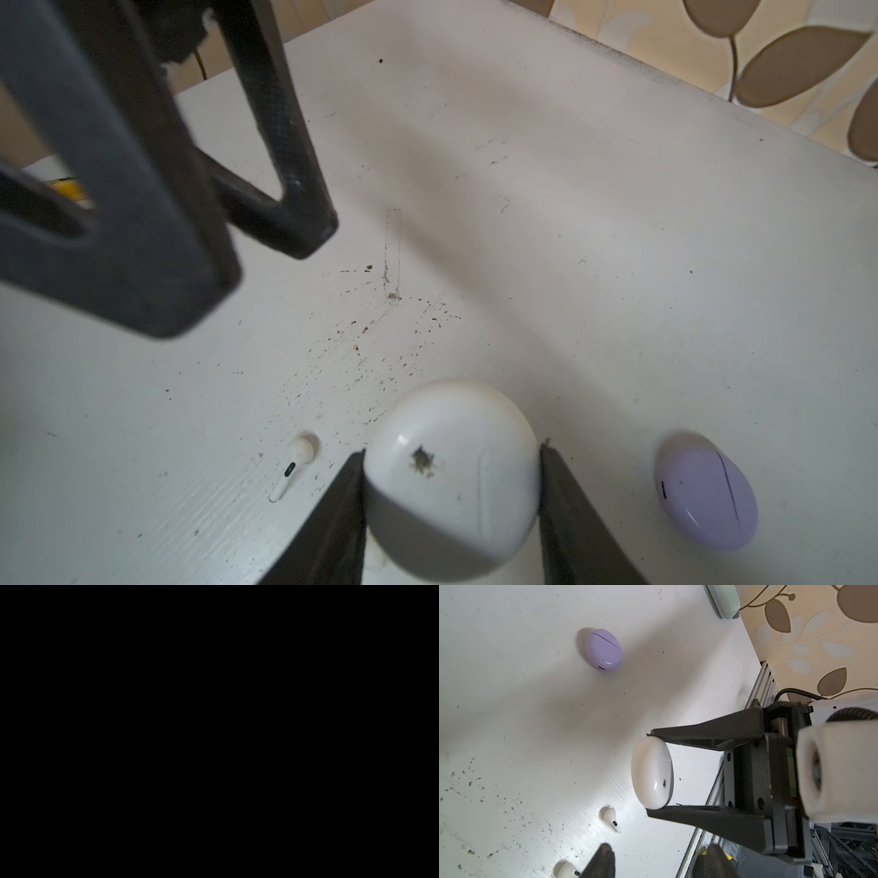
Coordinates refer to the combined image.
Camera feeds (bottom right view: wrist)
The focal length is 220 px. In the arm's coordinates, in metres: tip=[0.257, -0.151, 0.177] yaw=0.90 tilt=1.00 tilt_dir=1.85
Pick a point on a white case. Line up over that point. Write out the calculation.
White case: at (652, 771)
Going straight down, the gripper lands at: (546, 827)
Gap right in the image ≈ 0.022 m
Gap up in the image ≈ 0.040 m
Image right, in the arm's axes = (cos(yaw), sin(yaw)) = (cos(0.90), sin(0.90)) = (0.622, 0.783)
Image up, in the arm's axes = (-sin(yaw), cos(yaw)) = (-0.783, 0.622)
Move = gap right × image right + gap up × image up = 0.022 × (0.622, 0.783) + 0.040 × (-0.783, 0.622) = (-0.018, 0.042) m
New position = tip + move = (0.257, -0.151) + (-0.018, 0.042) = (0.239, -0.109) m
Length of the move = √((-0.018)² + 0.042²) = 0.046 m
Lined up before the move (within 0.02 m)? 0.046 ≥ 0.02, so no
